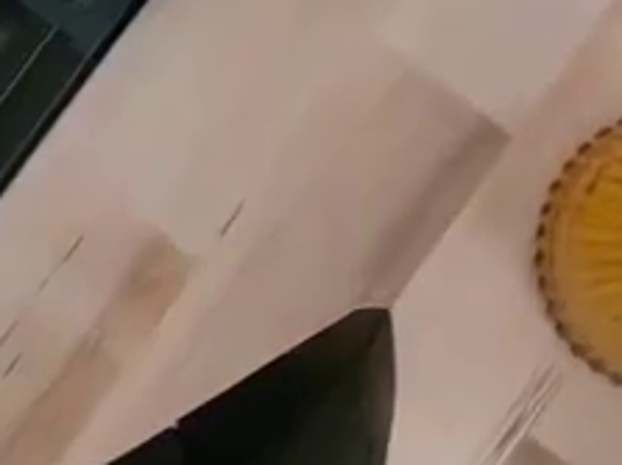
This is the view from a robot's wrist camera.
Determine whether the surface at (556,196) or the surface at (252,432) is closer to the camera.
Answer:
surface at (252,432)
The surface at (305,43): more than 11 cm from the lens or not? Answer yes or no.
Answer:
yes
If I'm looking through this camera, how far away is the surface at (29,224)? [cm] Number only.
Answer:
25.0
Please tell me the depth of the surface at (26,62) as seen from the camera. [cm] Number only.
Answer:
25.0
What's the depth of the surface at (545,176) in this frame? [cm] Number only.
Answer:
21.9
